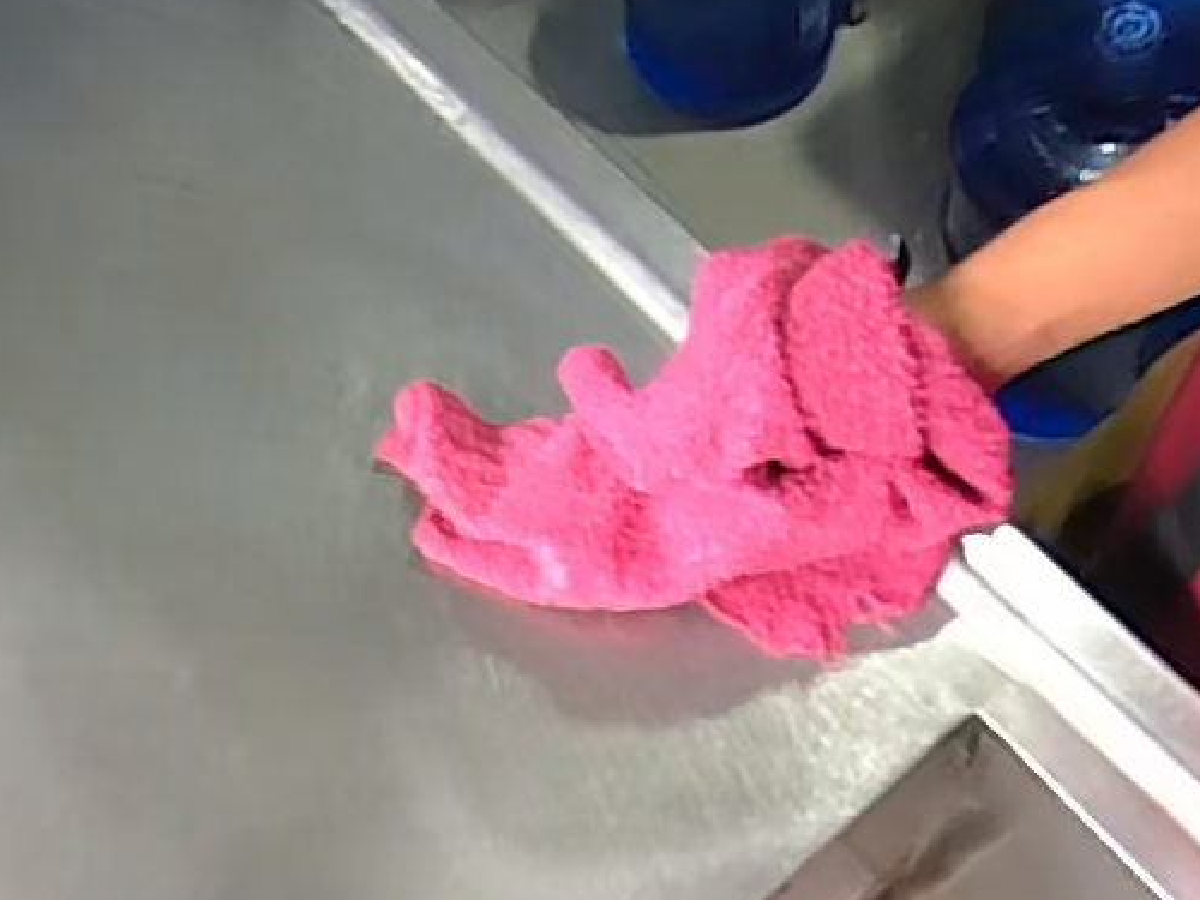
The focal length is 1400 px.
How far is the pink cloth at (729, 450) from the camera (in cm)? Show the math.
Opposite edges: (374, 450), (1011, 450)
Actual span ≈ 21.6 cm
Span in the image = 1011 - 374 = 637 px
Depth = focal length · actual span / span in the image = 1400 · 21.6 / 637 = 47.5 cm
